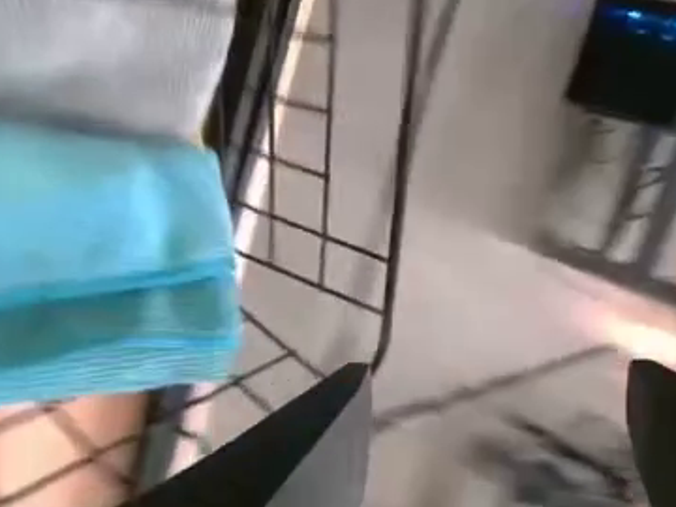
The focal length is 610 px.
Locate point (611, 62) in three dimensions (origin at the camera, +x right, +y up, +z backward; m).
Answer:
(1.051, 0.740, -2.226)

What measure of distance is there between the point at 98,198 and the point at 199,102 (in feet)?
0.18

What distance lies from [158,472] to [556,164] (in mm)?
2308

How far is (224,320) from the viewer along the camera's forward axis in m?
0.23

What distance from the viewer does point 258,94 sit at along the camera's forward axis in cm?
31.9

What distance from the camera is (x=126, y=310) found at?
0.22 metres

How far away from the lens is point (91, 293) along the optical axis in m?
0.21

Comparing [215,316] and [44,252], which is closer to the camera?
[44,252]

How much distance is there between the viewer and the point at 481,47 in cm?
201.0

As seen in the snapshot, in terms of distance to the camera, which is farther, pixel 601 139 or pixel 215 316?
pixel 601 139

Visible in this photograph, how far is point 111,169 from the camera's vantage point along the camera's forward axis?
0.20 meters

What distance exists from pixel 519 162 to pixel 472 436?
1227 millimetres

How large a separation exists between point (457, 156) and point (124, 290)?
6.506 feet

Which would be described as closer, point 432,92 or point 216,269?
point 216,269

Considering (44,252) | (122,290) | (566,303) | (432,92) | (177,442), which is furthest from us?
(566,303)

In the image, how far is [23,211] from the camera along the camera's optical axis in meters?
0.19

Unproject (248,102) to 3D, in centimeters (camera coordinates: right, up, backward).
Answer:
(-4.2, 7.5, -31.7)

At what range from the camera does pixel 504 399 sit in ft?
8.60

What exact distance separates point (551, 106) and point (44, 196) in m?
2.37

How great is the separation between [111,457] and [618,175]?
2.33 metres

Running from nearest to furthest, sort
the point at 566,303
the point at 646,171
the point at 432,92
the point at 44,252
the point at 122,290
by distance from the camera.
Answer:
1. the point at 44,252
2. the point at 122,290
3. the point at 432,92
4. the point at 646,171
5. the point at 566,303

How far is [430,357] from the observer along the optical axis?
7.920 ft

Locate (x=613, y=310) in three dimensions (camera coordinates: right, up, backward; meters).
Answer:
(1.147, -0.237, -2.376)
